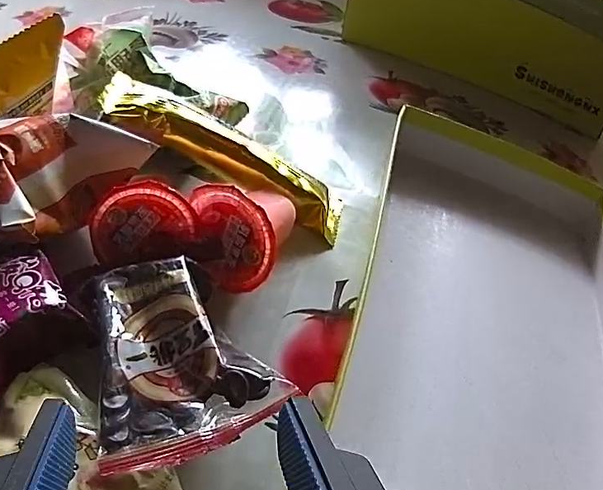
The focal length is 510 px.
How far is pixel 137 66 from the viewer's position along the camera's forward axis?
0.258 metres

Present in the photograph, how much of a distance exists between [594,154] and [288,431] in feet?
1.417

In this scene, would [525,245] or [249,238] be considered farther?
[525,245]

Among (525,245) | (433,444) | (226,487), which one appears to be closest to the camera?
(226,487)

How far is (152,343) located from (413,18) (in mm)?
380

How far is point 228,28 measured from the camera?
428mm

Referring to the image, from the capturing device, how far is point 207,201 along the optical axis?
209 mm

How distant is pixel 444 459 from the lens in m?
0.186

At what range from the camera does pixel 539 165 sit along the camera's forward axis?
0.296 metres

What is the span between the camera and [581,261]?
29.0 cm

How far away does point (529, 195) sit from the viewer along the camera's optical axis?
11.98 inches

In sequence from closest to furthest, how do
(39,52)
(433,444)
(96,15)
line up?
(433,444), (39,52), (96,15)

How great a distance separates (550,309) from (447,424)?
0.104 m

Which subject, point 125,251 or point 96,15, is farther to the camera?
point 96,15

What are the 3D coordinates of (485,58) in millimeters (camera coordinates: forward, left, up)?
(425, -177, 169)

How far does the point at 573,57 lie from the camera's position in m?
0.395

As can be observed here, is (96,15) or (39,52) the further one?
(96,15)

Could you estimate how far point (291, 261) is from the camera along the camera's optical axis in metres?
0.243

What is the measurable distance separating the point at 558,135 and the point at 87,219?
0.402 meters

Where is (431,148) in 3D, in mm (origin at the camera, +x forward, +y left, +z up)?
(301, -81, 59)

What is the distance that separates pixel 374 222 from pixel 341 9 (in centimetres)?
35.1

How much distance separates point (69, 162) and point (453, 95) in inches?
13.04

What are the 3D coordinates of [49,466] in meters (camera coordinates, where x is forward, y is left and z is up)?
(0.085, 0.048, -0.045)
